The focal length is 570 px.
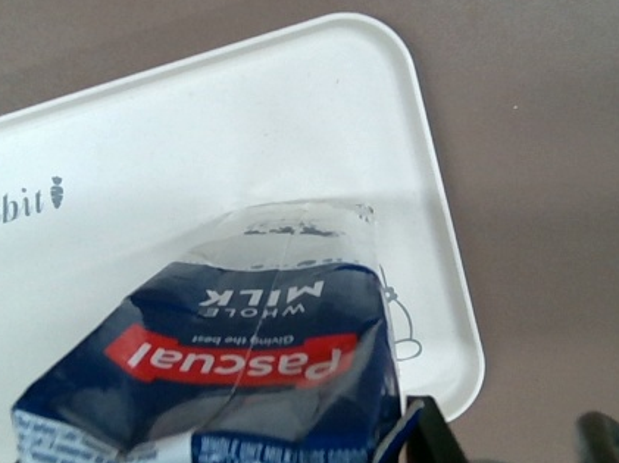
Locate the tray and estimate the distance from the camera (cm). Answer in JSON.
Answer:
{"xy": [108, 185], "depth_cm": 28.4}

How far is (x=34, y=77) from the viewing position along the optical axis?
0.278 meters

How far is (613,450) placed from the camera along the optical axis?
89 mm

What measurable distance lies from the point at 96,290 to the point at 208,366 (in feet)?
0.660

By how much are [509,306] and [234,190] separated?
6.24 inches

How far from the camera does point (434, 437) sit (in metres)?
0.131

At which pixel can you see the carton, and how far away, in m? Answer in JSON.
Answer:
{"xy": [225, 393], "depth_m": 0.108}

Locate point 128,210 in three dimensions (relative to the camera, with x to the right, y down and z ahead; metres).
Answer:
(-0.092, -0.011, 0.287)

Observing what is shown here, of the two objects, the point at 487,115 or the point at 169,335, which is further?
the point at 487,115

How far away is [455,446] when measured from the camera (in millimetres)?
128

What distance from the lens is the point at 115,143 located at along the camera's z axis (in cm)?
27.9

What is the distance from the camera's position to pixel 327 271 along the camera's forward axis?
16.7cm

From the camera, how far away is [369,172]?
282 millimetres

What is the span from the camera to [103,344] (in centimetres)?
12.4

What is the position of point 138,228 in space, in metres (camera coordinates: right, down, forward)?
(-0.088, -0.002, 0.289)

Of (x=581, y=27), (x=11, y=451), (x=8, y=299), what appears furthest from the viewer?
(x=11, y=451)

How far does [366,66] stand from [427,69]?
0.032 m

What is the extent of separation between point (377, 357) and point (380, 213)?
0.563ft

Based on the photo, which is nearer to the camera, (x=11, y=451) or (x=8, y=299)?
(x=8, y=299)
